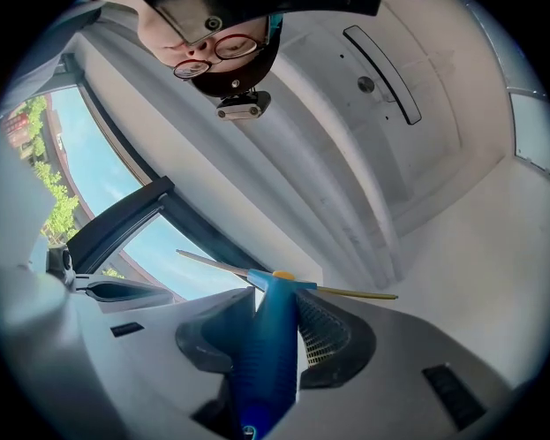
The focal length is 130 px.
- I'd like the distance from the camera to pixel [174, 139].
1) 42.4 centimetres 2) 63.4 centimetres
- 1)
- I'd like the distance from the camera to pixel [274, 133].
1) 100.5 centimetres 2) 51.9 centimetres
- 2)
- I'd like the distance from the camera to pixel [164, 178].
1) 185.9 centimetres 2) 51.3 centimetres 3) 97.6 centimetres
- 2)
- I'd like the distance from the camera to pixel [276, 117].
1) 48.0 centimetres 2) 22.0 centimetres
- 1)
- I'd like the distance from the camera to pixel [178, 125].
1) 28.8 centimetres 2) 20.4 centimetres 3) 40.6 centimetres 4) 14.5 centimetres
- 3)
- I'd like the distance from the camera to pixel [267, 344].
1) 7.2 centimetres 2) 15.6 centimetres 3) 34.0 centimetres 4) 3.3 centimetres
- 1)
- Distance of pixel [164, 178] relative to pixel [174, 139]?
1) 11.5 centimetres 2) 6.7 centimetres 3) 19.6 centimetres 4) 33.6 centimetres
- 3)
